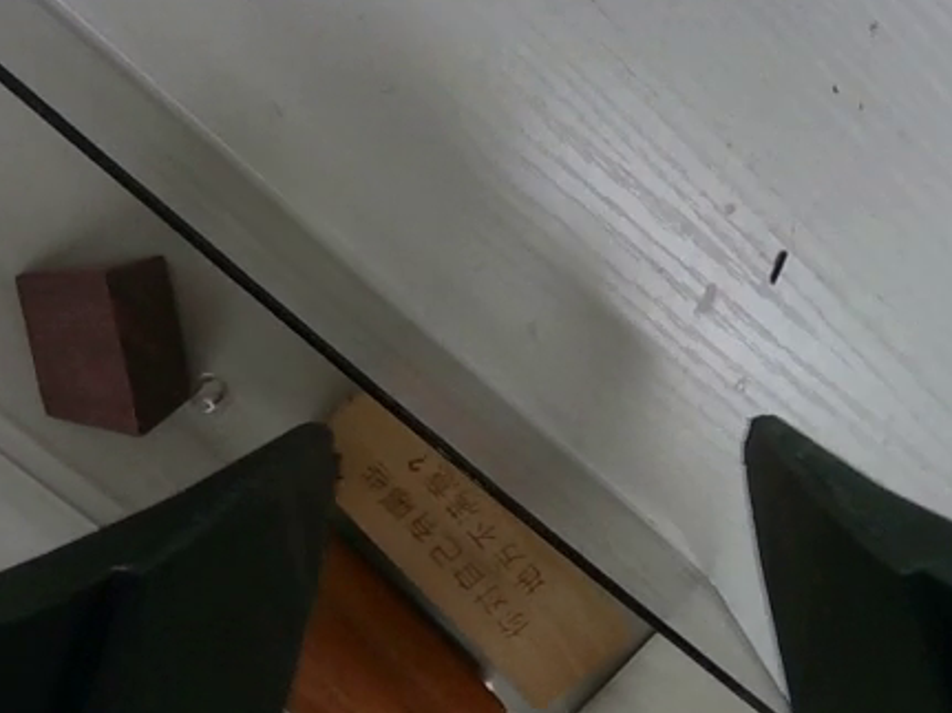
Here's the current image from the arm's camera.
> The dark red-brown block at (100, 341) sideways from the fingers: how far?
Approximately 3.2 inches left.
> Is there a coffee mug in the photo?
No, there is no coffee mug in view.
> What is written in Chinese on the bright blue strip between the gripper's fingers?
The strip with Chinese writing is tan, not bright blue, and its text reads 你对自己有哪些地方不满意?
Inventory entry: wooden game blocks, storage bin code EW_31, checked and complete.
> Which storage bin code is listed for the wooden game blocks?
The listed storage bin code is EW_31.
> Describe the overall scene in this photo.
A gripper with two dark fingers is held over pale, whitish surfaces, one of which shows wood grain and a few small marks. A thin black line runs diagonally across the view. To its left are a dark reddish block, a tan piece with Chinese characters and part of an orange-brown wooden surface.
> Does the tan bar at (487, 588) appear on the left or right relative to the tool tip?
Left, as far as I can tell.
